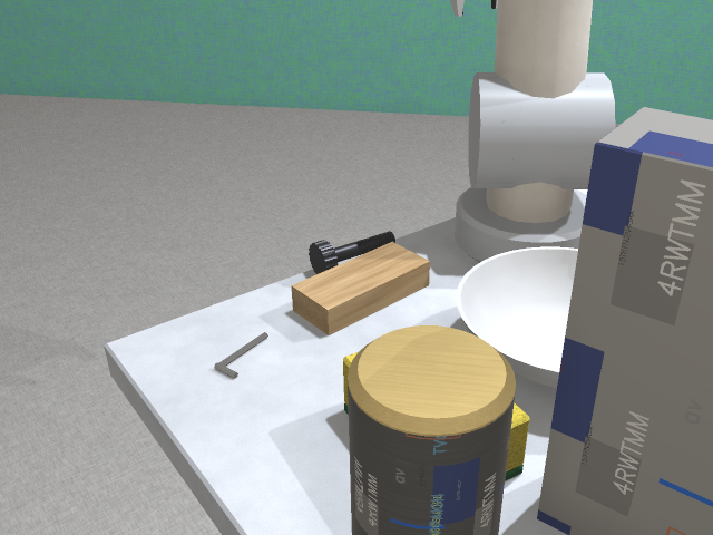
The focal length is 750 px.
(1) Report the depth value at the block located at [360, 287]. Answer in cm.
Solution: 53.2
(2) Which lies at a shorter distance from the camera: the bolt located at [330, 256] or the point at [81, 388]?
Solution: bolt located at [330, 256]
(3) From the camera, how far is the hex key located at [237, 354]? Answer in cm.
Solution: 49.7
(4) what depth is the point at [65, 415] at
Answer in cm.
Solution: 171.3
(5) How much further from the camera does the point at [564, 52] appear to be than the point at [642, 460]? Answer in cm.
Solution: 21.2
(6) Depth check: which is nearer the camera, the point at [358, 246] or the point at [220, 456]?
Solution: point at [220, 456]
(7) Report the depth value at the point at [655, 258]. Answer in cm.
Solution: 27.8
